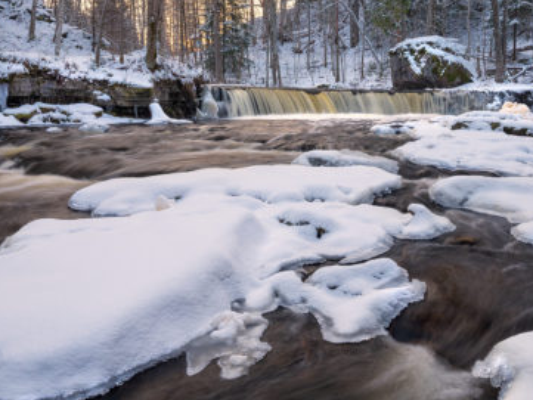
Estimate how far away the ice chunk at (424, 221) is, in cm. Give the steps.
Opposite edges: (401, 227), (455, 227)
Physical size ≈ 38.8 cm
Apparent size = 455 - 401 = 54 px
Focal length ≈ 420 px
Depth = focal length · physical size / apparent size = 420 · 38.8 / 54 = 301.8 cm
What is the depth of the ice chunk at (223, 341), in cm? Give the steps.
Opposite edges: (191, 376), (259, 313)
Physical size ≈ 39.0 cm
Apparent size = √((259 - 191)² + (376 - 313)²) = 93 px
Depth = focal length · physical size / apparent size = 420 · 39.0 / 93 = 176.1 cm
